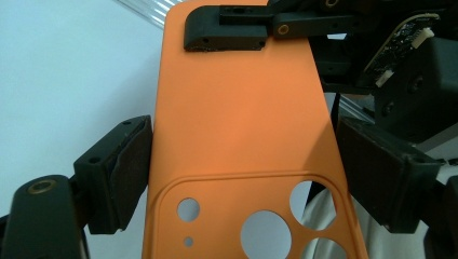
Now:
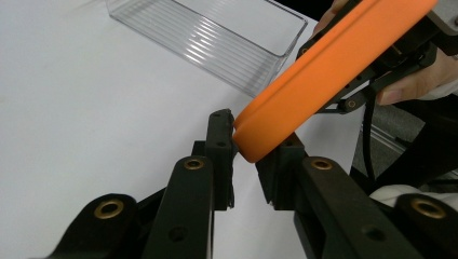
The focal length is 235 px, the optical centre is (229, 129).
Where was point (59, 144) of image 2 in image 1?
out of view
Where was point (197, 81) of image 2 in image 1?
[130, 31]
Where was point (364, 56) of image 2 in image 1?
moved
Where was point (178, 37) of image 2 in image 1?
out of view
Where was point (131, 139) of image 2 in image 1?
[22, 110]
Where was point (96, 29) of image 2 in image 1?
out of view
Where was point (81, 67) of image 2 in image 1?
out of view
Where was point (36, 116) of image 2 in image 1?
out of view
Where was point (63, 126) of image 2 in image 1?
out of view
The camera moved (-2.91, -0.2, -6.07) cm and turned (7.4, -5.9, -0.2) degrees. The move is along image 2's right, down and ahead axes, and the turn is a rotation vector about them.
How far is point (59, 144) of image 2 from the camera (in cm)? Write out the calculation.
Same point in image 1: out of view, so can't triangulate
Estimated depth ≈ 22.5 cm
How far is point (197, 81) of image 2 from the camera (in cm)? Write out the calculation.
Same point in image 1: (130, 31)
Lens distortion: small
With the camera's turn undone = (130, 31) rotated by (-7.4, 5.9, 0.2) degrees = (161, 68)
Disparity in x = 161 − 197 = -36 px
Pixels from centre = 161 − 229 = -68 px
Depth = (focal length × move right − pixels from centre × move ahead) / disparity = (235 × (-2.91) − (-68) × (-6.07)) / (-36) = (-683.85 − 412.76) / (-36) = -1096.61 / (-36) = 30.5 cm
